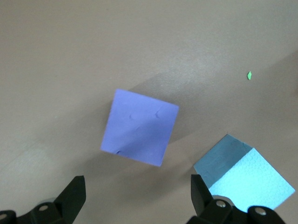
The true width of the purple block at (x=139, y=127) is 6.0 centimetres.
